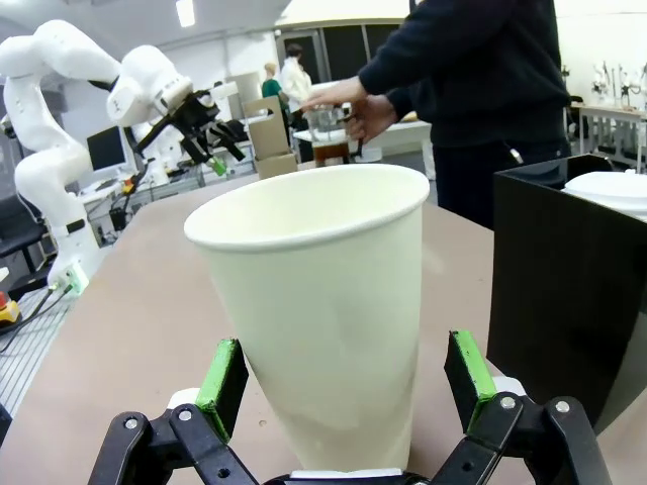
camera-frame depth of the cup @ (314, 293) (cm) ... 9.6
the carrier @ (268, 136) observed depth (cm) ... 80.0
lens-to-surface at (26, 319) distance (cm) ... 70.5
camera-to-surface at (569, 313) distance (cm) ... 16.5
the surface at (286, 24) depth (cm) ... 541.9
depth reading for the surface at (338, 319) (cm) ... 10.1
